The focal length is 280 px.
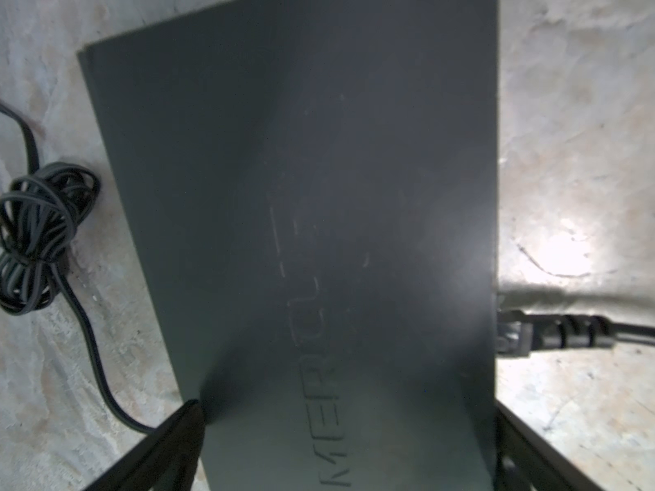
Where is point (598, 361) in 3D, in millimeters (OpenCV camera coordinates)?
(91, 36, 88)

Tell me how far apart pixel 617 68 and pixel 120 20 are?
15.1cm

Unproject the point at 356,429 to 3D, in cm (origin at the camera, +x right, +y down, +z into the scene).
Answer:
(0.9, 5.2, 8.1)

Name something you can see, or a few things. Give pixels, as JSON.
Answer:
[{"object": "bundled black cord", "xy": [39, 237]}, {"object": "switch", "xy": [310, 212]}]

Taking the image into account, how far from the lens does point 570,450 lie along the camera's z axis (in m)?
0.10

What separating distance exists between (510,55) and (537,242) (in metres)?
0.05

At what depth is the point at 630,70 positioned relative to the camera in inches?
2.78

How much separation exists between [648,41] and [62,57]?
0.18 meters

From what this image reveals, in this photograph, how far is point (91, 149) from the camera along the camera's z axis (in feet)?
0.37

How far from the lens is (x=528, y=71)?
76 millimetres

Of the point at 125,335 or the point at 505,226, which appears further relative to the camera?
the point at 125,335

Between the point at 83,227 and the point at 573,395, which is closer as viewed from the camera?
the point at 573,395

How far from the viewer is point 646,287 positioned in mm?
80

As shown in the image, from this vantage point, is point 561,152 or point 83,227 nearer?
point 561,152

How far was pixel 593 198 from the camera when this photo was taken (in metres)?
0.08

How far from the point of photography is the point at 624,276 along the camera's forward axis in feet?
0.27

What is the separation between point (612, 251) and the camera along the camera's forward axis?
80 mm

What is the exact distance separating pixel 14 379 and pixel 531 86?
0.27m
